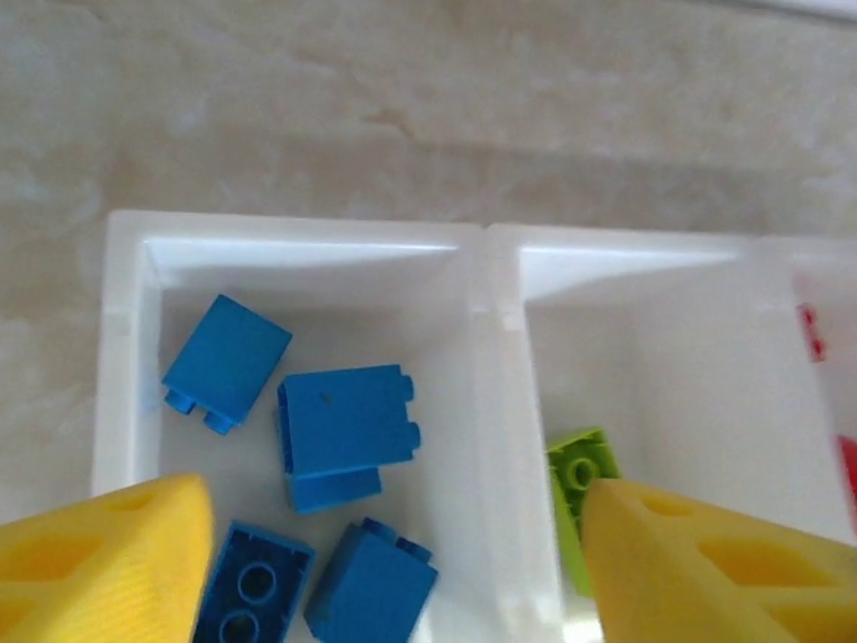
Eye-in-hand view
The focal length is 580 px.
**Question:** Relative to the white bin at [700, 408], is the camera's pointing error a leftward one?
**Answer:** Yes.

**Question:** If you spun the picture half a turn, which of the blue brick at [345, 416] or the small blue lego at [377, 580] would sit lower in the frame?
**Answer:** The blue brick.

